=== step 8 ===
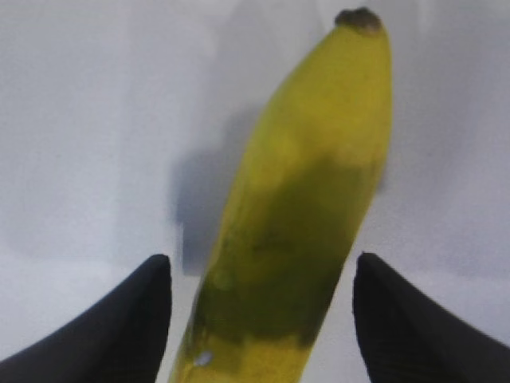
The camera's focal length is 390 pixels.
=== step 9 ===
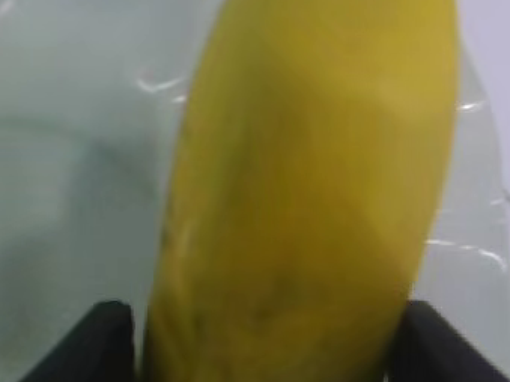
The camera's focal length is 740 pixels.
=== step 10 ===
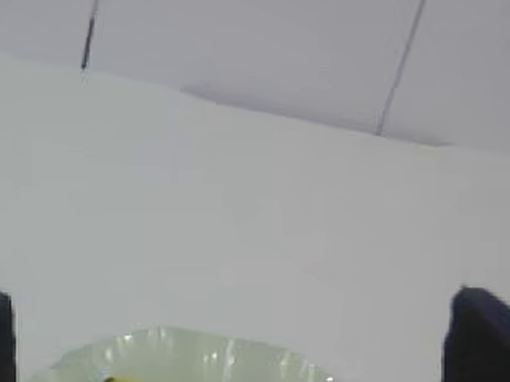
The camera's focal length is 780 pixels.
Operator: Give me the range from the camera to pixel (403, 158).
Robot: approx. 39.5 in
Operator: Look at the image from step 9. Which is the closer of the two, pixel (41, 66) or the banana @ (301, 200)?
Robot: the banana @ (301, 200)
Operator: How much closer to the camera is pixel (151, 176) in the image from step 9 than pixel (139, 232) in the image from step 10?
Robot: 18.3 in
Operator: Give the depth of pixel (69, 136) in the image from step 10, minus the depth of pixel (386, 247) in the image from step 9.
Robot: 26.8 in
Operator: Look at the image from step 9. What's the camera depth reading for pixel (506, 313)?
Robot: approx. 10.6 in
